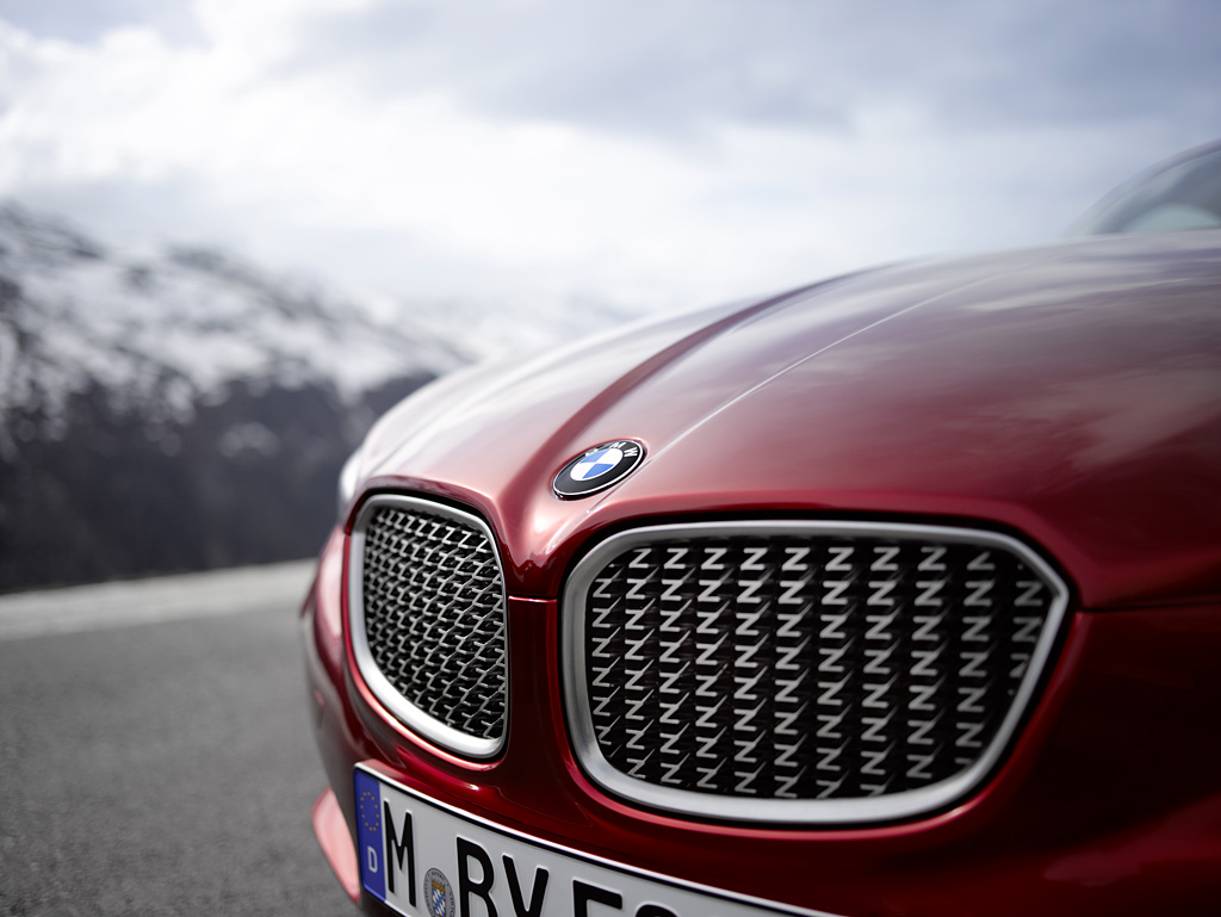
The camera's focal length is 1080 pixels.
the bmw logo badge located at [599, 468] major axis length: 8.0 cm
